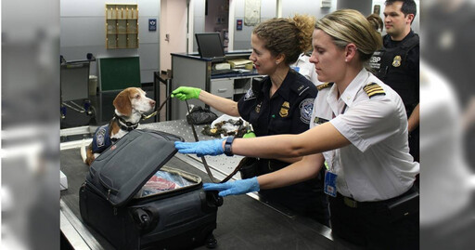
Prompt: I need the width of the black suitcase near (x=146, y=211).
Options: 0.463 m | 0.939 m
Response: 0.463 m

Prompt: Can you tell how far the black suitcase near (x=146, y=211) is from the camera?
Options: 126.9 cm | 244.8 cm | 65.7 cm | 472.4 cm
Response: 244.8 cm

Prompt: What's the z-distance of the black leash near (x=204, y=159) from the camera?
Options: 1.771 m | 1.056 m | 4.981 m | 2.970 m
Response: 2.970 m

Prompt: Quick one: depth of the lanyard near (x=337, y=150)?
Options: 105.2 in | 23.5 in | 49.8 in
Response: 105.2 in

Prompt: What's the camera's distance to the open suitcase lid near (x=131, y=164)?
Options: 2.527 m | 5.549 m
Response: 2.527 m

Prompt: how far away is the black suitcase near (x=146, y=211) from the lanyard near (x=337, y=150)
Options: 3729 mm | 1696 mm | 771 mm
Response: 771 mm

